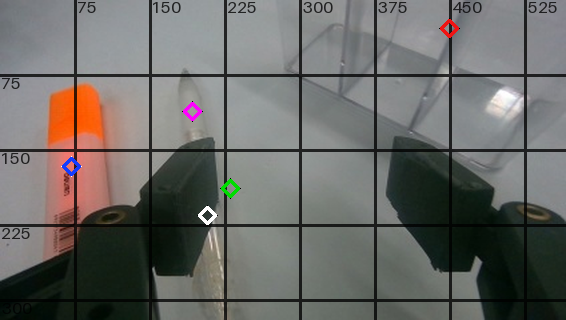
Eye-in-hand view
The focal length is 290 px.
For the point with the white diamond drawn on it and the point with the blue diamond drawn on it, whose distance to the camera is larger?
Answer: the point with the blue diamond drawn on it
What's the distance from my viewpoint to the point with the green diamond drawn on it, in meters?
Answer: approximately 0.139 metres
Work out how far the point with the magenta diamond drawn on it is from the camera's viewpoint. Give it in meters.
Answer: approximately 0.163 metres
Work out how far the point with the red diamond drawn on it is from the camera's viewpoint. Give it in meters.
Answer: approximately 0.187 metres
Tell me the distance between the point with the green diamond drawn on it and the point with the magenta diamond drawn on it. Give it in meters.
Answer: approximately 0.054 metres
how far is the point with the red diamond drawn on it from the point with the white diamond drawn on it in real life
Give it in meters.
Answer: approximately 0.193 metres
